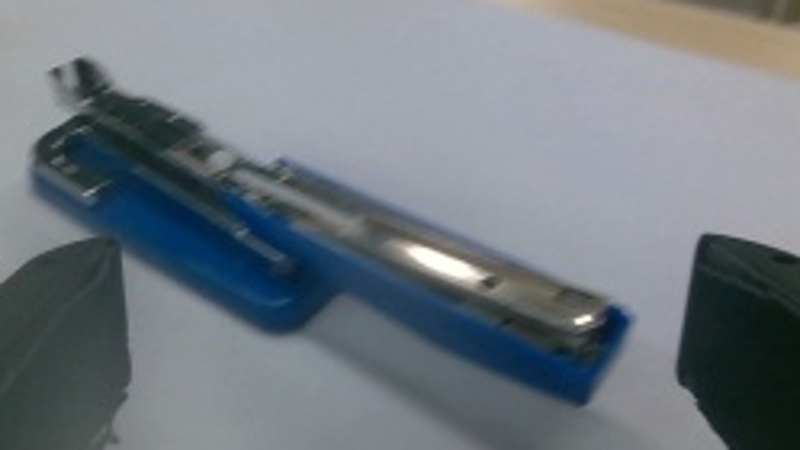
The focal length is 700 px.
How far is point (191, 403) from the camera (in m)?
0.189
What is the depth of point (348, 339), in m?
0.203
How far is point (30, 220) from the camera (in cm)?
25.1
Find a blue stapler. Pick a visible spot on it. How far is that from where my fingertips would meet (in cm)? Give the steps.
Where the fingertips would meet: pixel (398, 264), depth ~ 11.2 cm
Blue stapler: pixel (274, 239), depth ~ 20.2 cm
Ahead = object depth - fingertip depth = 20.2 - 11.2 = 9.0 cm
Right of the fingertips ~ -2.8 cm
Down from the fingertips ~ -0.2 cm
Total distance = sqrt(ahead**2 + right**2 + down**2) = sqrt(9.0**2 + (-2.8)**2 + (-0.2)**2) = 9.4 cm
